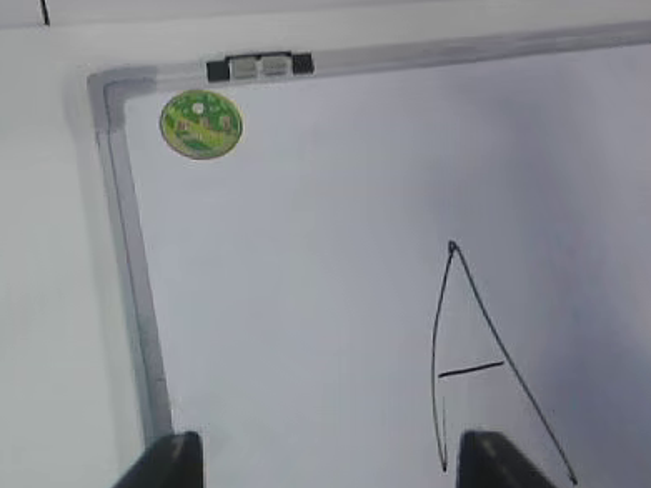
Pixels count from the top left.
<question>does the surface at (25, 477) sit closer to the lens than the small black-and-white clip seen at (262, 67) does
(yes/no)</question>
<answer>Yes</answer>
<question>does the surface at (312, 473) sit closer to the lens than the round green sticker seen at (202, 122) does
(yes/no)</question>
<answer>Yes</answer>
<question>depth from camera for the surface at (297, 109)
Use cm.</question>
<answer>Roughly 58.0 cm.</answer>
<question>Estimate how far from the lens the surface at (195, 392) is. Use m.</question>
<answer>0.482 m from the camera.</answer>
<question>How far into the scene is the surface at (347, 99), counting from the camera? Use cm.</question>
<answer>Around 59.1 cm.</answer>
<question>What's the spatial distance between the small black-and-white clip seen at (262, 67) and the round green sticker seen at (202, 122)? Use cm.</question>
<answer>Just about 6.3 cm.</answer>
